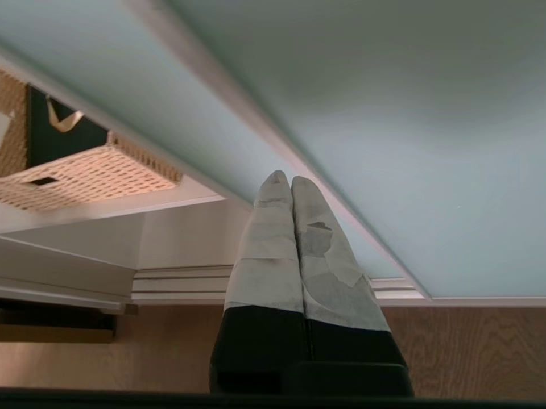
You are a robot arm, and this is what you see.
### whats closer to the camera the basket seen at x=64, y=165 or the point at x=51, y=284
basket seen at x=64, y=165

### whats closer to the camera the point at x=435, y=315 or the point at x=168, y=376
point at x=435, y=315

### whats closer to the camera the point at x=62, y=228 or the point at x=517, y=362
point at x=517, y=362

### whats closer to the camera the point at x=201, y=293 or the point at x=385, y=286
point at x=385, y=286

